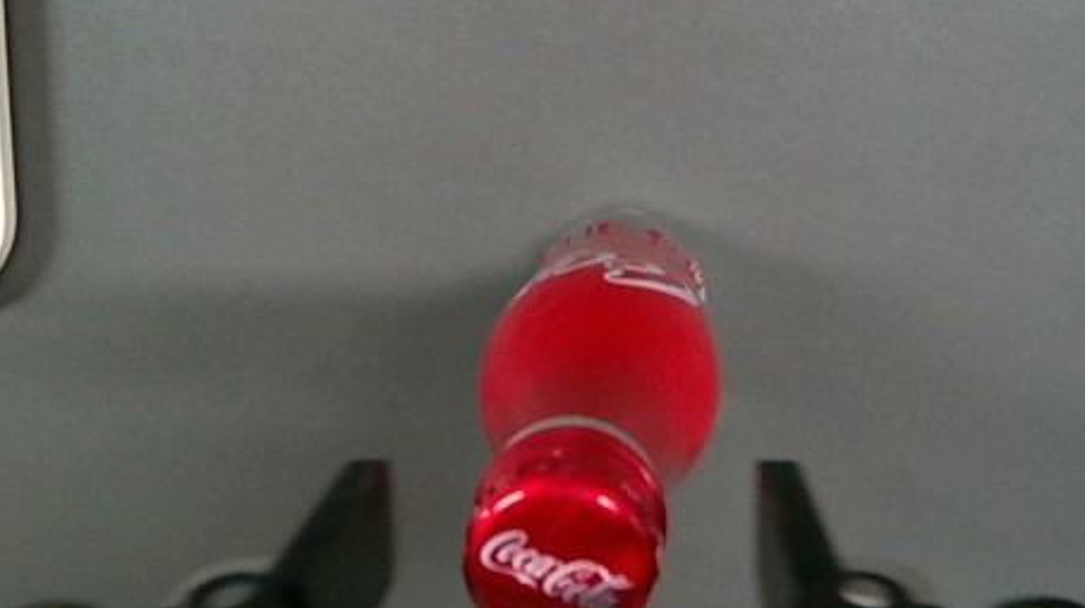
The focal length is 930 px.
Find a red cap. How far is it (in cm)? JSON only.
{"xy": [568, 523], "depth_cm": 11.5}
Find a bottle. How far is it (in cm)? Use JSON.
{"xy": [599, 367], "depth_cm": 15.6}
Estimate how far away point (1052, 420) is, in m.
0.301
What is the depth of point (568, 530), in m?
0.115
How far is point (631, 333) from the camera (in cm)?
16.9
